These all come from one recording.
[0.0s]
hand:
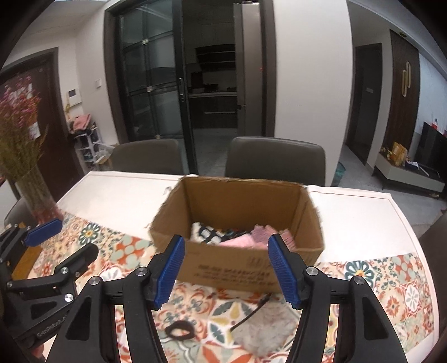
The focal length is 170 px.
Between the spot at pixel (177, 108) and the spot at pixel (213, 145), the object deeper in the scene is the spot at pixel (213, 145).
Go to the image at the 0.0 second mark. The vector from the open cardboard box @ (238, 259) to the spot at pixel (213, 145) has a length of 2.65 m.
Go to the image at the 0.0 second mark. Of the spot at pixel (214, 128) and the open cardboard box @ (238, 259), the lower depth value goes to the open cardboard box @ (238, 259).
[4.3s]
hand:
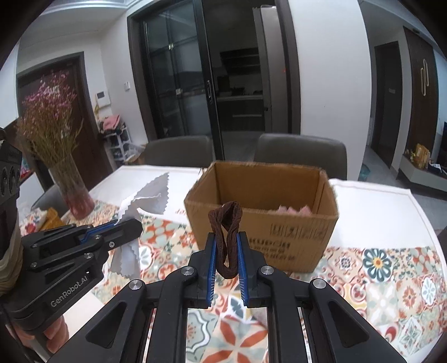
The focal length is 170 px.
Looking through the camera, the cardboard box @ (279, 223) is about 0.22 m away.
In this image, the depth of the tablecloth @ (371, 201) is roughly 0.40 m.
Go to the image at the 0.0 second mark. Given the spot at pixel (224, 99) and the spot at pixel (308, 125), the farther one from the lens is the spot at pixel (224, 99).
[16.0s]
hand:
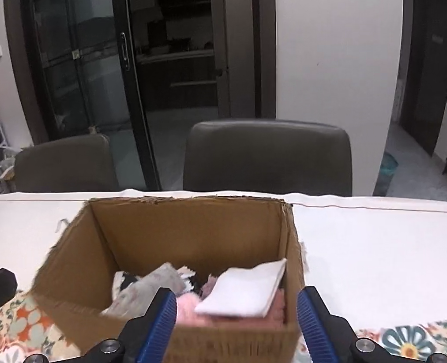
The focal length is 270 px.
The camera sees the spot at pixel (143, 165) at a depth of 1.65 m.
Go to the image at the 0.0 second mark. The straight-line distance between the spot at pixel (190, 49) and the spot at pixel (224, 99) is 1.30 m.
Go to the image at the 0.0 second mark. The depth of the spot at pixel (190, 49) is 2.41 m.
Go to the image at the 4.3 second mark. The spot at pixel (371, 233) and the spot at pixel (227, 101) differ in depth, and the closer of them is the spot at pixel (371, 233).
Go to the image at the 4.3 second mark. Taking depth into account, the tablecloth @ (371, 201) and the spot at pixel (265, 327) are 0.48 m apart.
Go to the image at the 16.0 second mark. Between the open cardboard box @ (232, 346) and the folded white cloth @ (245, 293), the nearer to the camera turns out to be the open cardboard box.
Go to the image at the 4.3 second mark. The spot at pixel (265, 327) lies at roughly 0.21 m from the camera.
